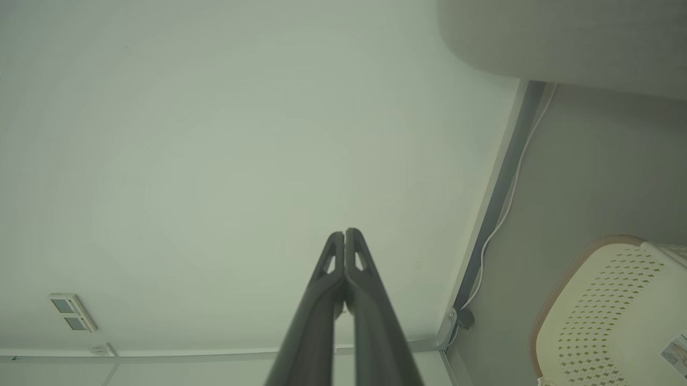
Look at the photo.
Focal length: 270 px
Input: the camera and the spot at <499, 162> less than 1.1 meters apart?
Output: Yes
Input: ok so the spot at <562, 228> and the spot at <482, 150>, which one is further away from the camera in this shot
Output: The spot at <482, 150>
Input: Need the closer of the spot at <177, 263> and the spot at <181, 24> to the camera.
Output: The spot at <181, 24>
